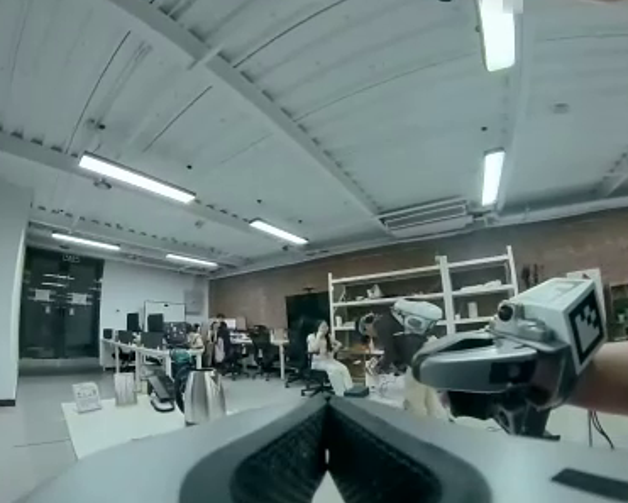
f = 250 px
distance camera to pixel column 400, row 146: 2.57 m
farther from viewpoint pixel column 215, row 188 vs the kettle located at column 195, row 393: Pixel column 215, row 188
straight-line distance the kettle located at column 195, row 393 to pixel column 493, row 212: 4.35 m
true distance pixel column 215, row 188 to pixel column 400, row 146: 2.35 m
